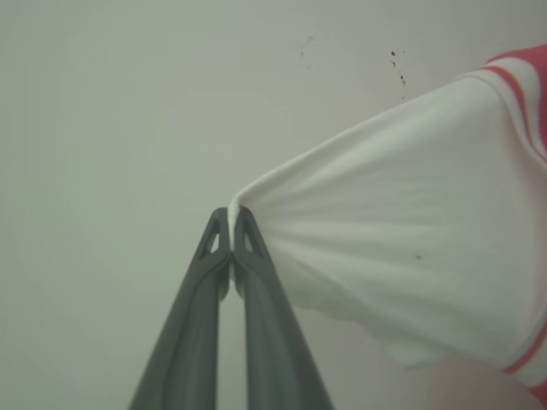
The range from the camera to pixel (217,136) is 37.5 cm.
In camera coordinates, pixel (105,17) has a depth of 35.4 cm.
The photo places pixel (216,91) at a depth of 37.8 cm.
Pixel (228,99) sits 37.9 cm from the camera.
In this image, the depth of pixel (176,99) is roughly 36.8 cm.
